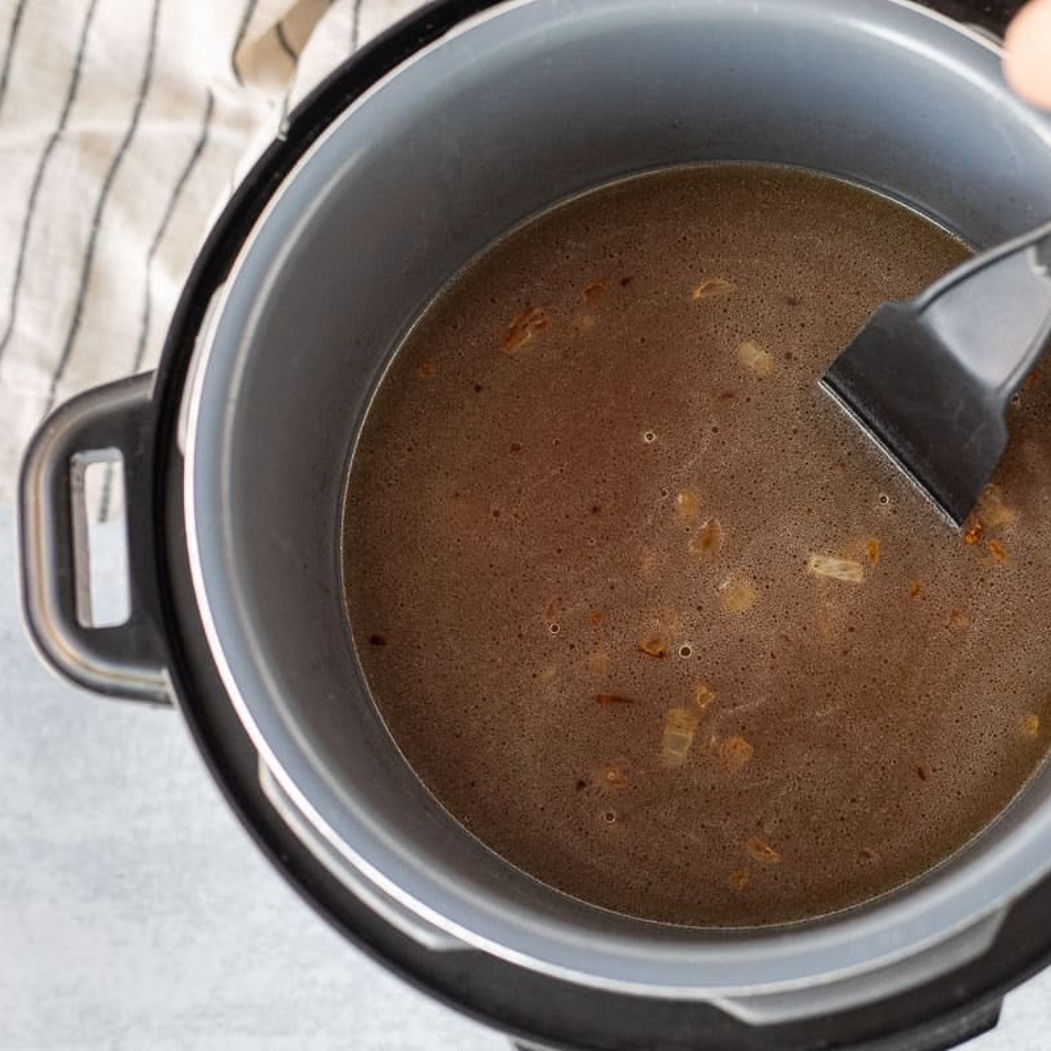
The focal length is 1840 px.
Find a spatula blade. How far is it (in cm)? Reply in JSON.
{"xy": [921, 407], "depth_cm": 50.6}
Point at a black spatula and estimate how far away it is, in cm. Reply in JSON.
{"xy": [975, 344], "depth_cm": 49.0}
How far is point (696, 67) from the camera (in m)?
0.50
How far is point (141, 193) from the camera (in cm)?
59.0
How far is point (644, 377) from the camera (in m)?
0.54
